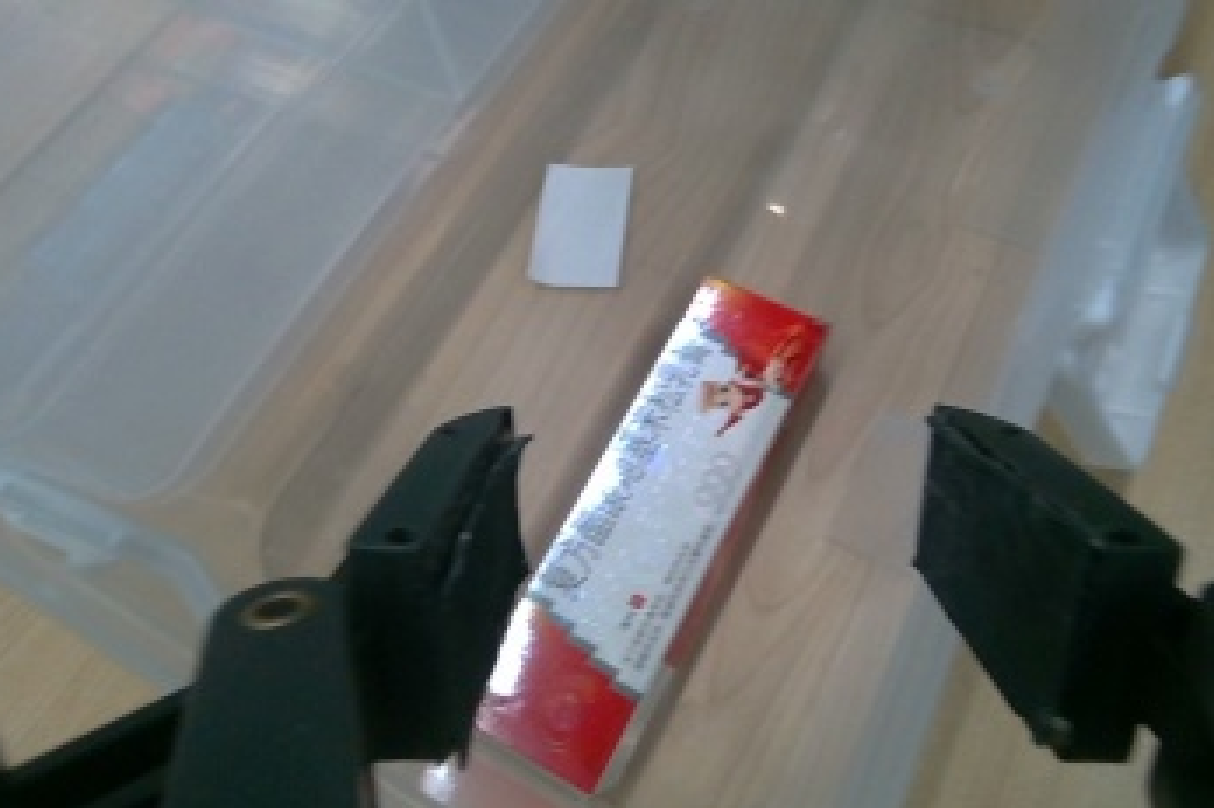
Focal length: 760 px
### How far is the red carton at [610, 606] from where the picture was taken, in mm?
I'd estimate 192 mm.

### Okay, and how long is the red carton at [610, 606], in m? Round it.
around 0.14 m

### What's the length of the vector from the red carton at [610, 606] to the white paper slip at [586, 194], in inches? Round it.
approx 6 in

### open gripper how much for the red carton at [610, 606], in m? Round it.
0.04 m or so.

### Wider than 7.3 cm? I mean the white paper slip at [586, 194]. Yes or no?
no

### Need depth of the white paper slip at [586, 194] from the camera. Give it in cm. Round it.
It's roughly 27 cm from the lens.

